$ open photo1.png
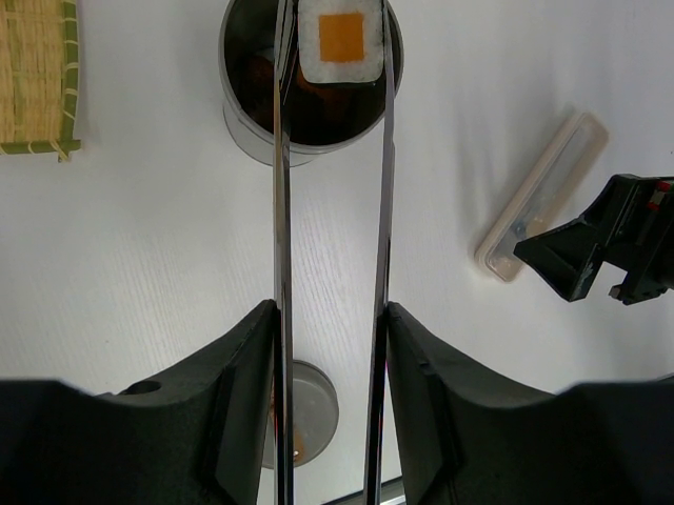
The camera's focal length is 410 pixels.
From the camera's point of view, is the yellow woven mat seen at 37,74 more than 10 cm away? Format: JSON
{"result": true}
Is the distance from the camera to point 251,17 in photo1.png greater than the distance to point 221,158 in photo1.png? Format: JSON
{"result": false}
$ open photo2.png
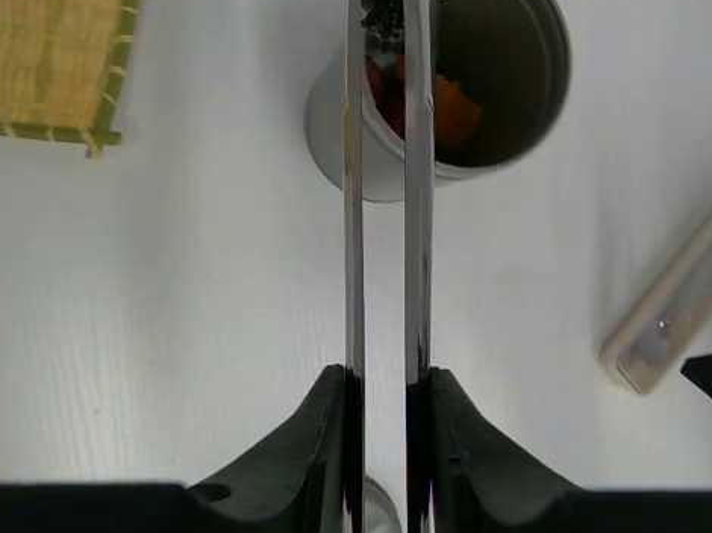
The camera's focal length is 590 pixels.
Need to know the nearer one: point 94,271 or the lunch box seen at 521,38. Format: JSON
{"result": "lunch box seen at 521,38"}
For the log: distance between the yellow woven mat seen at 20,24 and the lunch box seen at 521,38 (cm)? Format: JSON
{"result_cm": 28.5}
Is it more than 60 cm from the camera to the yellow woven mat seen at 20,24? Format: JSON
{"result": false}
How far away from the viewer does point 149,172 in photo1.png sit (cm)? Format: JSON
{"result_cm": 35.1}
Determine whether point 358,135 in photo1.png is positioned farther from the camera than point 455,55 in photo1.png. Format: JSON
{"result": false}
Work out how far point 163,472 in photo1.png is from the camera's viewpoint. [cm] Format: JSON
{"result_cm": 5.8}
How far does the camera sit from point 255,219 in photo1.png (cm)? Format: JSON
{"result_cm": 37.9}
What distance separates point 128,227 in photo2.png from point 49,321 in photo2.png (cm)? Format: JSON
{"result_cm": 7.4}
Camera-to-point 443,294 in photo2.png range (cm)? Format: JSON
{"result_cm": 42.8}
